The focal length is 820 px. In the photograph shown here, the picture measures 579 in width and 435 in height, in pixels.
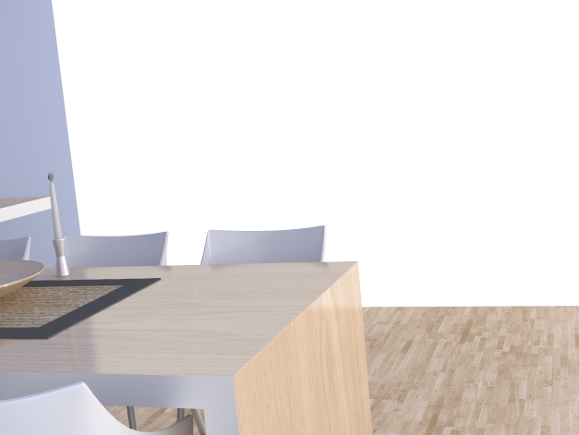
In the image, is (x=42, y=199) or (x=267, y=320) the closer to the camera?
(x=267, y=320)

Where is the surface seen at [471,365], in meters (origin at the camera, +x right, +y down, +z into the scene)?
(0.80, 0.65, 3.59)

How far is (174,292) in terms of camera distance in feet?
7.62

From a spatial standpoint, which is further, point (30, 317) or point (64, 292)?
point (64, 292)

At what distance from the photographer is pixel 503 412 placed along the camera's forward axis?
10.0 ft

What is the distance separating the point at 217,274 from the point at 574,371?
5.66 feet

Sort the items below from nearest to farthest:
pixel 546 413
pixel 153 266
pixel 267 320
pixel 267 320 → pixel 153 266 → pixel 546 413

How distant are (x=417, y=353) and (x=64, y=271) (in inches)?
70.7

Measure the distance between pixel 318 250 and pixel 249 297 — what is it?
2.14ft

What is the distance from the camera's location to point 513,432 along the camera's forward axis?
9.44 feet

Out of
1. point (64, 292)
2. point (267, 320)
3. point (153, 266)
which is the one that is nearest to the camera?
point (267, 320)

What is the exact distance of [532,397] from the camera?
3.17 meters

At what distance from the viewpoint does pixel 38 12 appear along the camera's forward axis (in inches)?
192

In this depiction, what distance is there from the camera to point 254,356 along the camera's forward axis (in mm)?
1682

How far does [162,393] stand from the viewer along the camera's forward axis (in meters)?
1.63

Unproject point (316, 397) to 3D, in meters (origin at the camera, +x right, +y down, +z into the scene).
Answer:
(0.07, 0.45, 2.06)

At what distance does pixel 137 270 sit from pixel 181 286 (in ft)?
1.18

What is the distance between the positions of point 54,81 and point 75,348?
3.48m

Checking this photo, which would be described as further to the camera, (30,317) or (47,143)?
(47,143)

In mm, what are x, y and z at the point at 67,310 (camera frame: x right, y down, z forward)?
(-593, 249, 2213)

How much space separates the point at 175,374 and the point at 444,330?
8.92ft

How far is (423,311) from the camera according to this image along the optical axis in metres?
4.49

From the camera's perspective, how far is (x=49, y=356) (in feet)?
5.95
